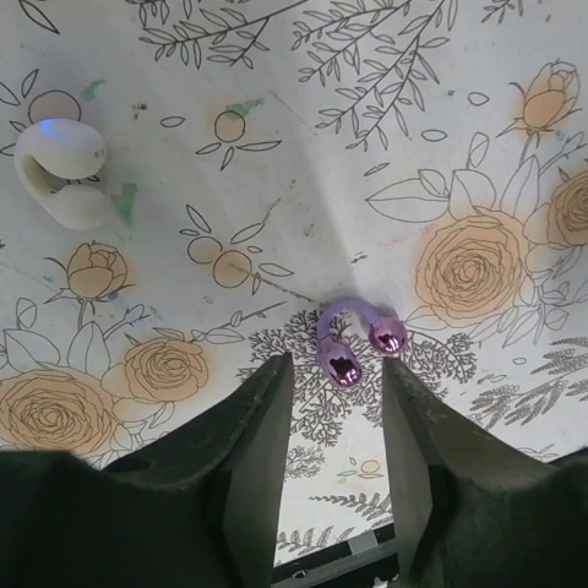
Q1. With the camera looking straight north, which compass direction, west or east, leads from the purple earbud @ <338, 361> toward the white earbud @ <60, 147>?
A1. West

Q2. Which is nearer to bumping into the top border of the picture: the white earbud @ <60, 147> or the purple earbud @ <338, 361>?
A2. The white earbud

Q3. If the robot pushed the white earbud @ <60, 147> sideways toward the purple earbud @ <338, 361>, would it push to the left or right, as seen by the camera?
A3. Right

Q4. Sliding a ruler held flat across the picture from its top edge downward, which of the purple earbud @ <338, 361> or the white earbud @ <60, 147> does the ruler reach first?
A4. The white earbud

